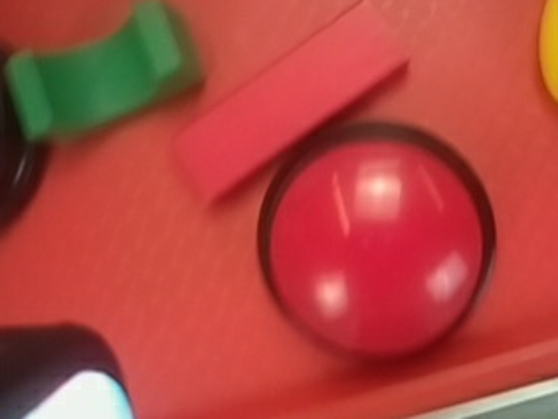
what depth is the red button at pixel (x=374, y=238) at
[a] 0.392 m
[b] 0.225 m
[b]
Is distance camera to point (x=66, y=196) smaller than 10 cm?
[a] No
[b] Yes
[a]
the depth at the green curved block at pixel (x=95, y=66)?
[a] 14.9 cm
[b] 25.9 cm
[b]
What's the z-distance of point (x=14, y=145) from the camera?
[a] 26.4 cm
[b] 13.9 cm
[a]
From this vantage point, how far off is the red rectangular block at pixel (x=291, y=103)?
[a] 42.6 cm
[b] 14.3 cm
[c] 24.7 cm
[c]
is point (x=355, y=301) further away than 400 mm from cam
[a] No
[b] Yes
[a]
